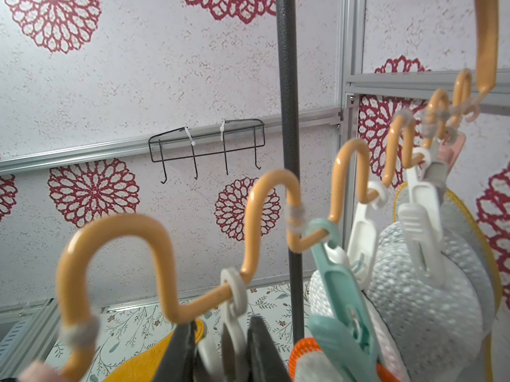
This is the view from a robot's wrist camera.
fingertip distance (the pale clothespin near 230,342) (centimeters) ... 1.2
